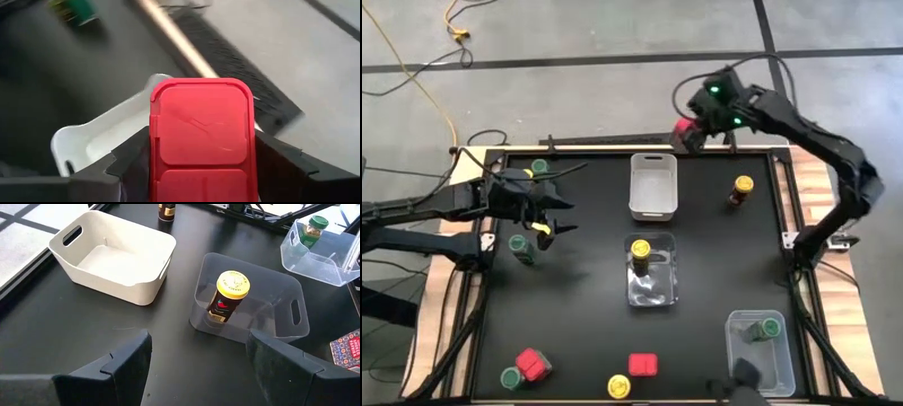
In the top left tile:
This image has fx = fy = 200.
1. Can you see whether the surface at <39, 95> or the red square-topped spice tin at <201, 137> is farther from the camera?
The surface at <39, 95>.
2. Estimate depth: the surface at <204, 79>. Roughly is fine.
Around 9 centimeters.
3. I'm wondering how far the surface at <322, 168> is from the surface at <204, 79>. Roughly is fine.
Around 5 centimeters.
4. Can you tell me whether the surface at <41, 104> or the surface at <110, 115> is closer to the camera?
The surface at <110, 115>.
5. How far from the surface at <318, 44> is the red square-topped spice tin at <201, 137>? Roughly is fine.
Around 105 centimeters.
6. From the camera, how far is the surface at <322, 168>? Roughly is fine.
Around 6 centimeters.
7. Estimate the distance from the camera to the surface at <276, 0>. Roughly is fine.
Around 100 centimeters.
8. How far into the scene is the surface at <318, 44>, counting from the camera? Roughly is fine.
Around 89 centimeters.
